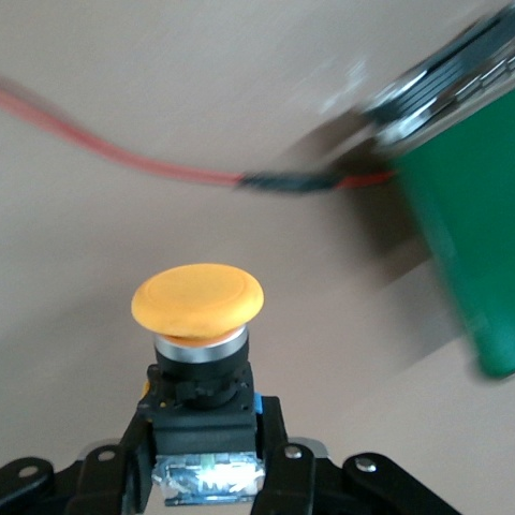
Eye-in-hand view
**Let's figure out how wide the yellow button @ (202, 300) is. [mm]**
Roughly 39 mm

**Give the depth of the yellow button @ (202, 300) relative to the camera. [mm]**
Roughly 123 mm

